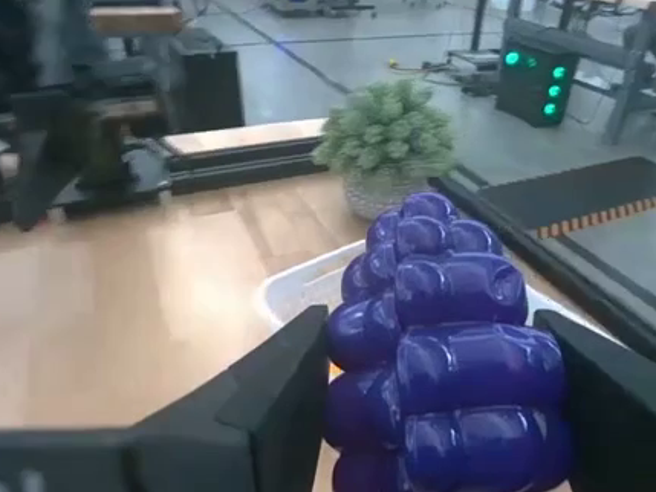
Q1. What's the length of the vector from the spot at (309, 194) to the spot at (165, 414)? Answer in centimeters.
A1. about 55.6cm

Q2. What is the distance between the camera and the spot at (309, 194)? Answer in centimeters.
A2. about 61.2cm

Q3. The spot at (652, 262) from the spot at (597, 265), distance? Answer in centimeters.
A3. about 25.8cm

Q4. Assess if the spot at (574, 95) is at a larger distance from the camera than the spot at (199, 249). (yes/no)
A4. yes

Q5. Depth check: which is nearer the camera, the spot at (153, 358) or the spot at (652, 262)?
A5. the spot at (153, 358)

Q6. what's the real distance the spot at (153, 358) to the spot at (574, 95)
Answer in centimeters.
A6. about 375.7cm

